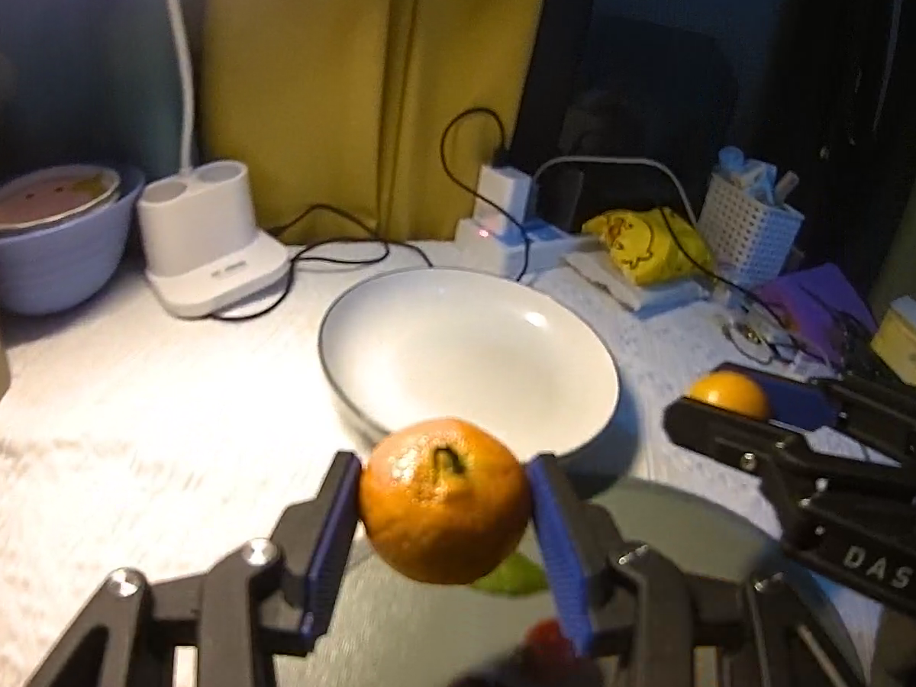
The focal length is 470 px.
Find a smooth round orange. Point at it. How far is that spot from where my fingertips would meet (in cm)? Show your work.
Where the fingertips would meet: at (441, 471), depth ~ 13.1 cm
Smooth round orange: at (443, 502), depth ~ 9.7 cm
Forward = object depth - fingertip depth = 9.7 - 13.1 = -3.4 cm
Right of the fingertips ~ 0.1 cm
Down from the fingertips ~ -0.2 cm
Distance = sqrt(forward**2 + right**2 + down**2) = sqrt((-3.4)**2 + 0.1**2 + (-0.2)**2) = 3.4 cm
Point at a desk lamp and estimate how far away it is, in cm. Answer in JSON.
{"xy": [210, 257], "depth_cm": 31.6}
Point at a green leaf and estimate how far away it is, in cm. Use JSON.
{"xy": [520, 578], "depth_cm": 18.2}
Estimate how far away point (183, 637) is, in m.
0.064
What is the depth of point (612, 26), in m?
0.411
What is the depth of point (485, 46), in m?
0.317
